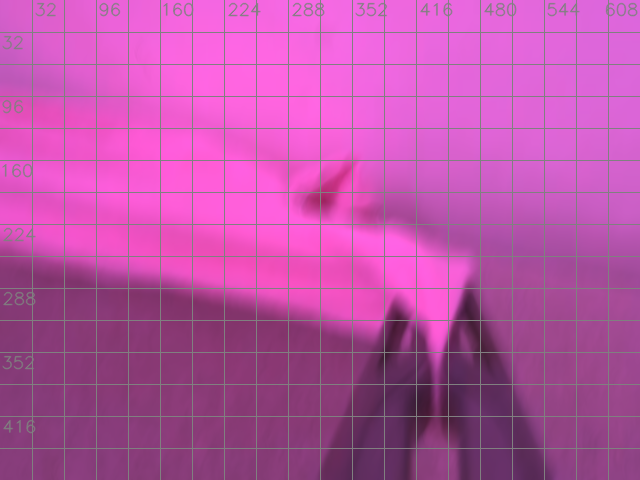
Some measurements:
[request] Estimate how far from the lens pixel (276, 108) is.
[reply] Approximately 13 in.
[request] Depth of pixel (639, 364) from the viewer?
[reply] Close to 9 in.
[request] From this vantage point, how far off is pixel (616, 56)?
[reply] About 8 in.
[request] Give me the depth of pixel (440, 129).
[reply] Roughly 11 in.
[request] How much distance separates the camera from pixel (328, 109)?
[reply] 12 in.
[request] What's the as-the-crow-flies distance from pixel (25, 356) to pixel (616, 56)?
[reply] Around 11 in.
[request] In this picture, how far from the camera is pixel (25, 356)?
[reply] I'd say 10 in.
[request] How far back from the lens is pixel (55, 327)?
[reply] Maybe 10 in.
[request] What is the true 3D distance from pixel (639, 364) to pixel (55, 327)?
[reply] approx 11 in
